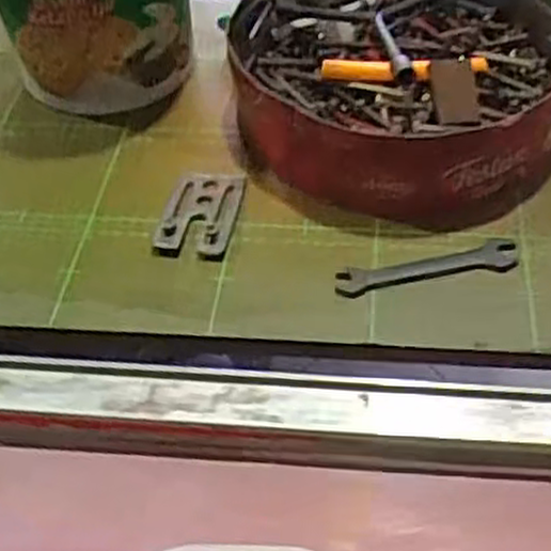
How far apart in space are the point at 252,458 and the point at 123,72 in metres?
0.328

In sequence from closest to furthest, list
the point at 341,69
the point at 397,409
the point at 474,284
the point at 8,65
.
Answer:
the point at 397,409, the point at 474,284, the point at 341,69, the point at 8,65

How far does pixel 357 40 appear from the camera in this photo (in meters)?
0.682

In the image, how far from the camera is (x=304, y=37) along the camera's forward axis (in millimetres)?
709

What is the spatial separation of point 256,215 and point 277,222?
0.054 feet

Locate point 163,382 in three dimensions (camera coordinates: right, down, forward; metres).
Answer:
(-0.062, 0.059, 0.478)

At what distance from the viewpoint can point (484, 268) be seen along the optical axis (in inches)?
21.76

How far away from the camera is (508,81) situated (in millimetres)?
644

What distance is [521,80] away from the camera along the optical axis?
646 mm

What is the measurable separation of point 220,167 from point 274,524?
0.301 m

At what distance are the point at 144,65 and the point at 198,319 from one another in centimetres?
22.5

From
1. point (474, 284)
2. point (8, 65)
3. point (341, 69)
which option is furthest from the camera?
point (8, 65)

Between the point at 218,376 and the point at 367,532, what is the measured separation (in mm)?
117

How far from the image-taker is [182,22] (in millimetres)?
690

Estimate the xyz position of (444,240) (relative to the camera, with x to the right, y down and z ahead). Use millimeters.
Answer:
(117, -24, 571)

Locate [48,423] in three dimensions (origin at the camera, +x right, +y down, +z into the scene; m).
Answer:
(-0.125, 0.082, 0.484)

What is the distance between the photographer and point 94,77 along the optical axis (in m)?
0.648

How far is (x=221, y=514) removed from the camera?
0.452 meters

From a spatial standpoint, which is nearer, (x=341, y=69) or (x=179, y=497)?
(x=179, y=497)

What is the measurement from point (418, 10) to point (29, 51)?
0.315 metres

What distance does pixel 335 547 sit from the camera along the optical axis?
17.11 inches

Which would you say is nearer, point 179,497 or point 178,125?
point 179,497

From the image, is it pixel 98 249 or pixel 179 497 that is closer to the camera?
pixel 179 497
